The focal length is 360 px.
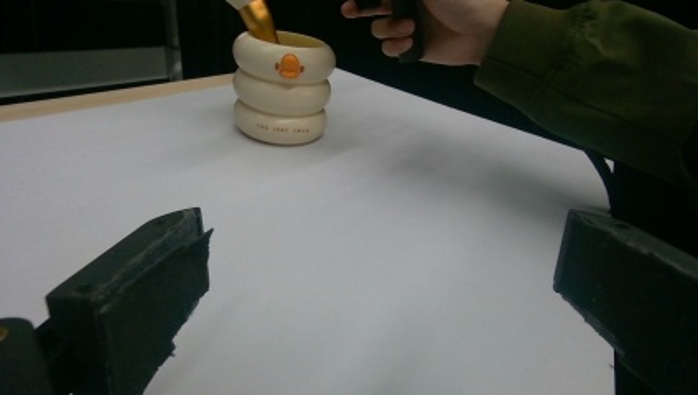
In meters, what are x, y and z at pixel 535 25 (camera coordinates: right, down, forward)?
(0.158, -0.146, 0.300)

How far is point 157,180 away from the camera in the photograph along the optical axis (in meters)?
0.293

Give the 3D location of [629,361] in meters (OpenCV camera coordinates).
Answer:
(0.054, 0.031, 0.068)

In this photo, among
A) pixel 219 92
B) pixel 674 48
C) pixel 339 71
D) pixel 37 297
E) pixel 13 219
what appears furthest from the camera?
pixel 339 71

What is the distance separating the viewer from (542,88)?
1.007 ft

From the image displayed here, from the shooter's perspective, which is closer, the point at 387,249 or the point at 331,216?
the point at 387,249

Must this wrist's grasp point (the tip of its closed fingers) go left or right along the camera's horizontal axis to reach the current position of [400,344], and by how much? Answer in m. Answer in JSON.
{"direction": "right", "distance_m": 0.020}

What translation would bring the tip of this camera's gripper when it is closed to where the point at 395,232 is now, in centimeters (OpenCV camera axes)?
(2.8, 2.1, 17.7)

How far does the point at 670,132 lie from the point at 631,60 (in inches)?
2.55

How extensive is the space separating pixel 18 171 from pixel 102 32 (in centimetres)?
170.1

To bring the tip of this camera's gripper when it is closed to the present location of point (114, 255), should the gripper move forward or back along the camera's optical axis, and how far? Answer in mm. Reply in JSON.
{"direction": "back", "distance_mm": 48}

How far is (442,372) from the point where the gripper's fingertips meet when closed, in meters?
0.127

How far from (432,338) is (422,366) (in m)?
0.021

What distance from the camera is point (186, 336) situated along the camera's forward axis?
0.185 metres

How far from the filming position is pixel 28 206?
0.793 ft

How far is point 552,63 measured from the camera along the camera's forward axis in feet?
0.980

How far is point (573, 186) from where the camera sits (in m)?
0.426

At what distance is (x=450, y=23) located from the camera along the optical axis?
0.316 meters

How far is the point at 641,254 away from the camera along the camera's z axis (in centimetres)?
6.5

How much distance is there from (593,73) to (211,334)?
337 millimetres

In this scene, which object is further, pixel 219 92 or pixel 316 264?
pixel 219 92

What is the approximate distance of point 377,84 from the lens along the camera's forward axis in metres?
0.643

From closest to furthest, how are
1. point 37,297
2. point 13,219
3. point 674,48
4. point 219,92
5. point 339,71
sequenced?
point 37,297
point 13,219
point 674,48
point 219,92
point 339,71

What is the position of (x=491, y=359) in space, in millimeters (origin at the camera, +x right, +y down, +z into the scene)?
(83, 94, 207)

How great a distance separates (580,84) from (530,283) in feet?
0.559

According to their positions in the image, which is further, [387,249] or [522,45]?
[522,45]

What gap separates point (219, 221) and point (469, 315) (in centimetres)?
18.7
